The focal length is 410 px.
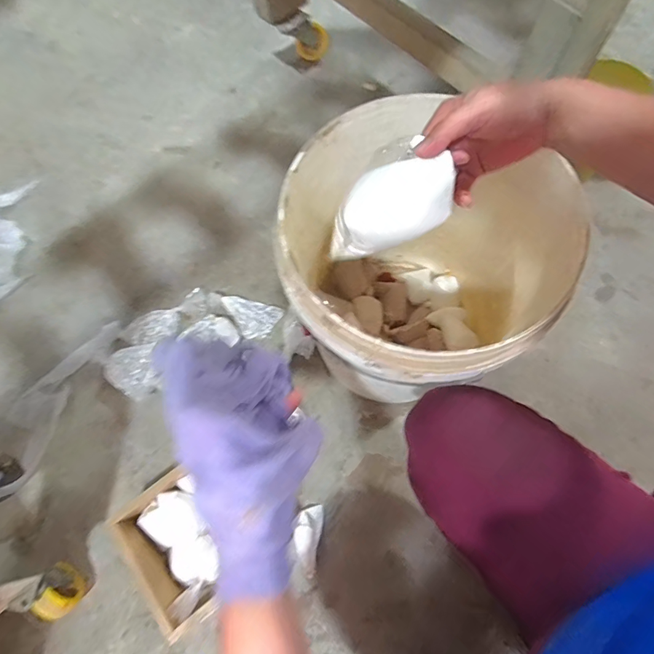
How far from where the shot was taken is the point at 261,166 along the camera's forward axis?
2.814 feet

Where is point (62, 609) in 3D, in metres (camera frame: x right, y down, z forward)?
(-0.366, 0.391, 0.566)

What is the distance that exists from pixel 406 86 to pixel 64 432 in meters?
1.01

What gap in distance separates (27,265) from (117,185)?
0.24 meters

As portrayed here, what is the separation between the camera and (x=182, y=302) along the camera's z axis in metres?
0.77

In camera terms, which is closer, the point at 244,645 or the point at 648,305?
the point at 244,645

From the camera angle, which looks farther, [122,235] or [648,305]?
[122,235]

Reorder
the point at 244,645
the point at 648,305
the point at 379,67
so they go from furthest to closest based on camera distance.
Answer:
the point at 379,67
the point at 648,305
the point at 244,645

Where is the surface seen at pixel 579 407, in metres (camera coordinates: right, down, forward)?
(0.421, 0.134, 0.681)

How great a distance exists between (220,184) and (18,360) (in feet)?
1.67

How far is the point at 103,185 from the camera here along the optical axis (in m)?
0.88

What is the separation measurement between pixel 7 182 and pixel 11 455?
0.59 meters

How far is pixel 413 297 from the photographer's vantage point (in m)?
0.74

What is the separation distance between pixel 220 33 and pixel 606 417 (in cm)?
118.3

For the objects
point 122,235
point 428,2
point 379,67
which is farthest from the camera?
point 428,2

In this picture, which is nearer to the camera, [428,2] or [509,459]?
[509,459]

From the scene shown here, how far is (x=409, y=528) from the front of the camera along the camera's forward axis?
0.64 m

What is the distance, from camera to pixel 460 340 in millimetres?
624

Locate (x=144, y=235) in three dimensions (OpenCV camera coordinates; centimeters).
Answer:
(-37.4, -18.6, 83.6)

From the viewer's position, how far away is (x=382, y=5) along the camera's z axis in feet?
2.30

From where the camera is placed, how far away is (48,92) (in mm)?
973

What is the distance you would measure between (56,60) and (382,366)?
1.17 meters

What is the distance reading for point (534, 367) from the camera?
0.70 m
